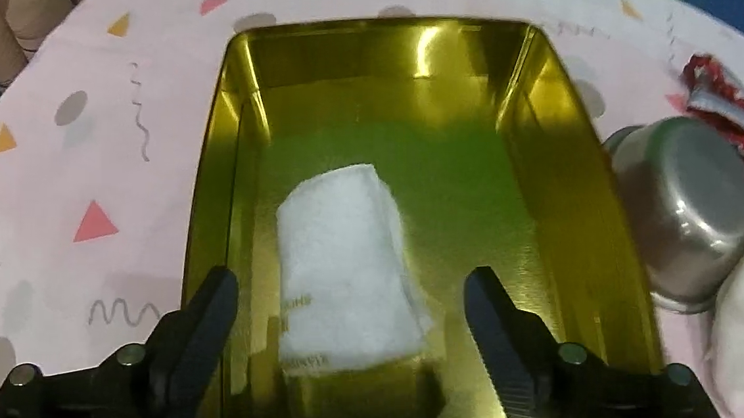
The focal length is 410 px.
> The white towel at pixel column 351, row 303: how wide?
Approximately 5.0cm.
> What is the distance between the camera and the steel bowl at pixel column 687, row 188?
Approximately 15.1cm.
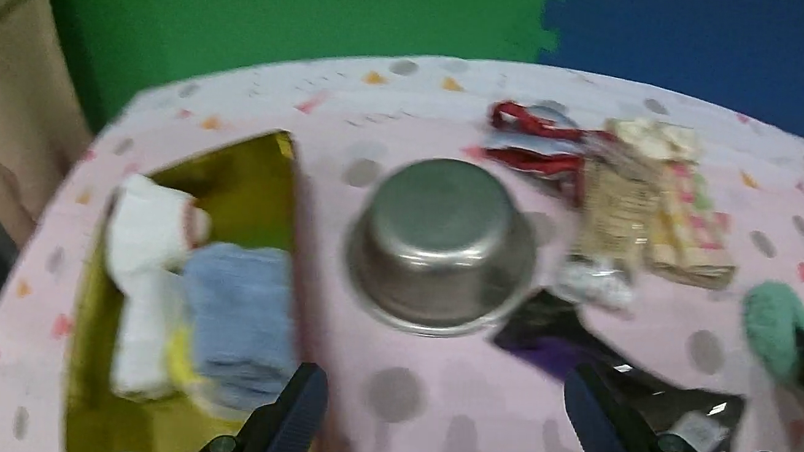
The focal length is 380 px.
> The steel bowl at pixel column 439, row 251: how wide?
Approximately 10.7cm.
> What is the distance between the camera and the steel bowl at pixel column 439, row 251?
Approximately 19.9cm.
